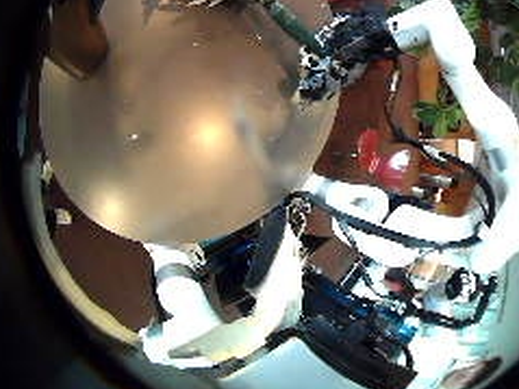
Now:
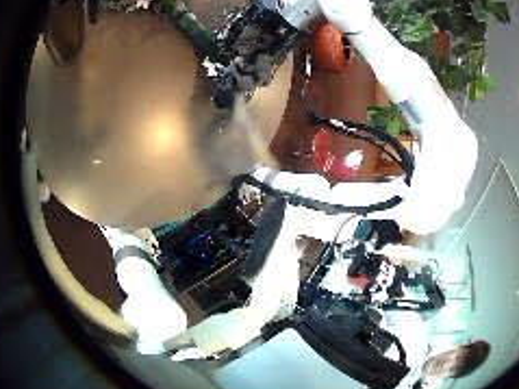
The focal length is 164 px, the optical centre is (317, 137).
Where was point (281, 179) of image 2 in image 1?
[336, 191]
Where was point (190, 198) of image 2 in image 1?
[241, 212]
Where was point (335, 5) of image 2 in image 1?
moved
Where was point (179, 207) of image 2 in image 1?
[229, 221]
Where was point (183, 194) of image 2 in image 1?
[234, 208]
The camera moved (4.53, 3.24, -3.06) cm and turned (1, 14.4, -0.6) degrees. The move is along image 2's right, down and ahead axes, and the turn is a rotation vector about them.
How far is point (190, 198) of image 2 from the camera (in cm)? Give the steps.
Same point in image 1: (241, 212)
Lens distortion: too large to triangulate
Estimated depth ≈ 32.1 cm
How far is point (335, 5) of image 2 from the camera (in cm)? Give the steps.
Same point in image 1: it moved, so can't triangulate
Estimated depth ≈ 20.4 cm
